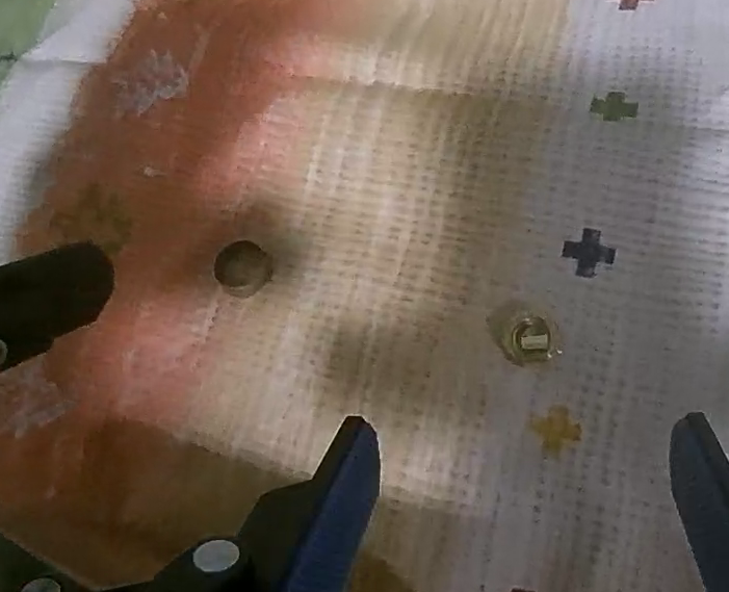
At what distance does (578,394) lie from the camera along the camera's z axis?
0.18 meters

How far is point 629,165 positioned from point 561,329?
0.06 metres

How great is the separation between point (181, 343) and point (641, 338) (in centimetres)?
15.0

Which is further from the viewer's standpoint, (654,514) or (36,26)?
(36,26)

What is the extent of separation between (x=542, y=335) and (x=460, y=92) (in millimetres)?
94

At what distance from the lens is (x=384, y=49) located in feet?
0.77

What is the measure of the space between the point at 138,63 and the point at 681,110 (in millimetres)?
228

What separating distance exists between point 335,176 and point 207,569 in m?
0.16

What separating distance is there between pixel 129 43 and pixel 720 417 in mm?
287

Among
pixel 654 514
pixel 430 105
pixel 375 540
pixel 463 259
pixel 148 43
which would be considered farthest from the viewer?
pixel 148 43

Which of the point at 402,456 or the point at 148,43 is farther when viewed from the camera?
the point at 148,43

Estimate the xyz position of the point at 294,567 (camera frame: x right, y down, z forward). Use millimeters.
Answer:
(-11, 36, 82)

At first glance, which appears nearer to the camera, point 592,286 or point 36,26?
point 592,286

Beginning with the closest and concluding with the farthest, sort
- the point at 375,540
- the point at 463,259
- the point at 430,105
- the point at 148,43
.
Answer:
the point at 375,540 < the point at 463,259 < the point at 430,105 < the point at 148,43

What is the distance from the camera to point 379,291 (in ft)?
0.67

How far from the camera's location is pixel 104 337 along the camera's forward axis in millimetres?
222

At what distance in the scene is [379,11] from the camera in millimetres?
242

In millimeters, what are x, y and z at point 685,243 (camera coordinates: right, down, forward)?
(98, -16, 179)

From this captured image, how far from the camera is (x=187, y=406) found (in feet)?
0.68

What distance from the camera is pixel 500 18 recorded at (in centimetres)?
22.7

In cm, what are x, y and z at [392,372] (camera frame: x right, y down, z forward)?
(0.8, 2.3, 19.4)

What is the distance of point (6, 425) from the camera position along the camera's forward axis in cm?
21.8

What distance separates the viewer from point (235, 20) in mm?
260
